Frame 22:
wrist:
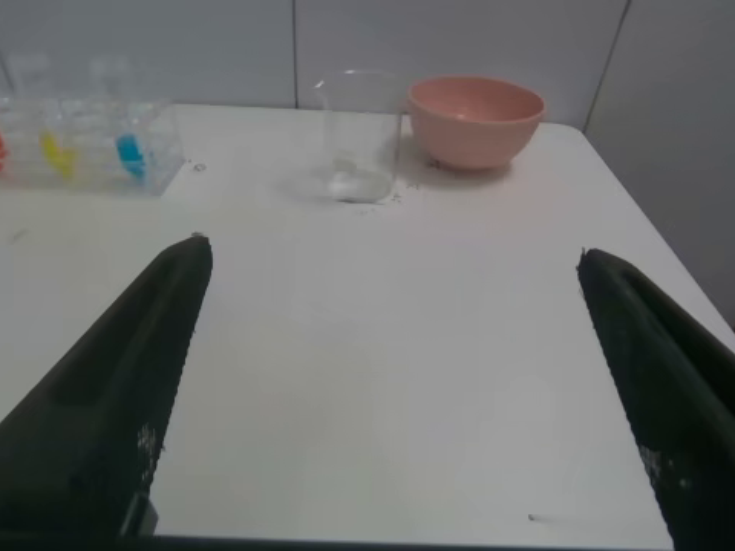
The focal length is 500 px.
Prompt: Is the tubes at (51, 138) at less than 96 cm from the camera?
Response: Yes

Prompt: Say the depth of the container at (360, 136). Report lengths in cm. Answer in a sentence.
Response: The container at (360, 136) has a depth from the camera of 45.4 cm.

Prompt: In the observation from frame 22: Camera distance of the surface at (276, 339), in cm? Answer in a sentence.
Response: Looking through the camera, the surface at (276, 339) is about 34.7 cm away.

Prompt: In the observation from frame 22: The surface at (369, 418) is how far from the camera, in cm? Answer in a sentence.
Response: The camera's distance to the surface at (369, 418) comes out to 29.9 cm.

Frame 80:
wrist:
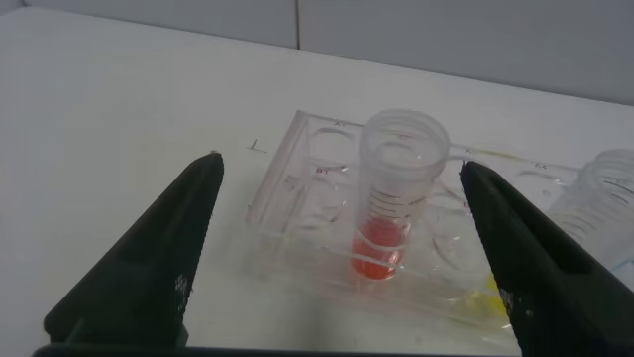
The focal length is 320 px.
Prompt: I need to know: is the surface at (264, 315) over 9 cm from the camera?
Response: Yes

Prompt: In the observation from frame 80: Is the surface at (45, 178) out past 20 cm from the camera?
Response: Yes

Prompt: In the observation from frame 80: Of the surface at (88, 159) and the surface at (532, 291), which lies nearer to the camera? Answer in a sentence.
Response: Of the surface at (88, 159) and the surface at (532, 291), the one in front from the camera's view is the surface at (532, 291).

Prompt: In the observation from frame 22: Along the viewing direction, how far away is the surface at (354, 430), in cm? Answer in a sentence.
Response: Along the camera's viewing axis, the surface at (354, 430) is 29.2 cm out.

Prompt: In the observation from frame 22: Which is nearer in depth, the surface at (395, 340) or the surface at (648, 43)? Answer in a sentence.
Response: When the surface at (395, 340) and the surface at (648, 43) are compared by distance to the camera, the closer is the surface at (395, 340).

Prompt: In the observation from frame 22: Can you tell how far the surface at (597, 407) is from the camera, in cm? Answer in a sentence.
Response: The picture puts the surface at (597, 407) at a depth of 31.6 cm.

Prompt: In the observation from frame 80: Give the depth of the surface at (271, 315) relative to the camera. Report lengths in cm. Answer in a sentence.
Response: The surface at (271, 315) has a depth from the camera of 19.3 cm.

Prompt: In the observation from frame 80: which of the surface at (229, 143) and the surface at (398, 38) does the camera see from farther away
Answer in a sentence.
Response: Between the surface at (398, 38) and the surface at (229, 143), the one that lies farther from the camera is the surface at (398, 38).

